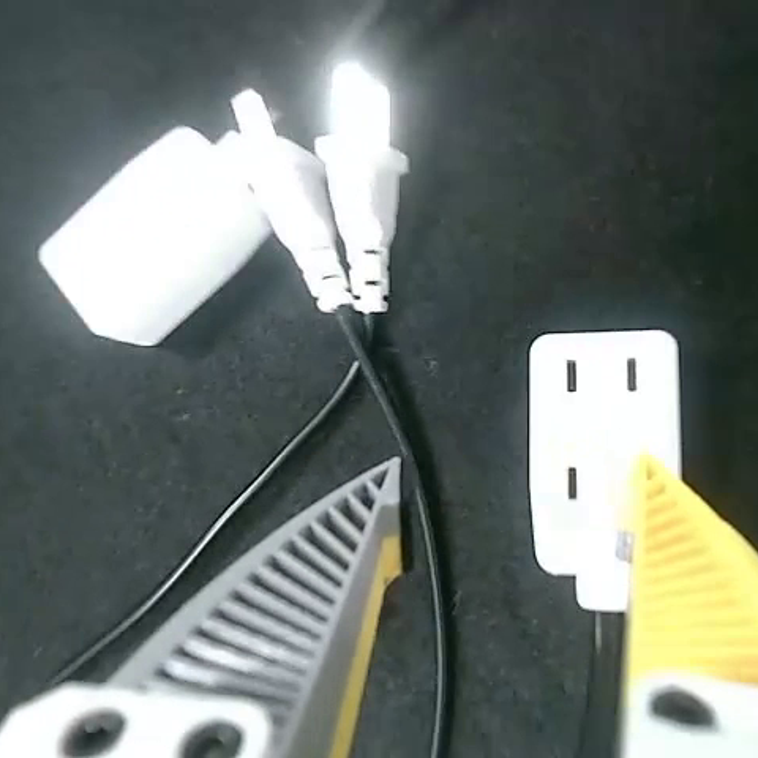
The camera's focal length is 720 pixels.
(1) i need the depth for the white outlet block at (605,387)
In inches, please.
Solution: Around 5.7 in.
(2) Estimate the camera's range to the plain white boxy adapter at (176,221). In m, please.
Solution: Looks like 0.169 m.
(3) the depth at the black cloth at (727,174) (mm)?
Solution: Maybe 163 mm.
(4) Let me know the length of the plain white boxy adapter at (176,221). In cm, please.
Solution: close to 5.3 cm
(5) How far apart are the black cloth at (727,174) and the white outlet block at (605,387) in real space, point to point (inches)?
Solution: Just about 2.4 in.
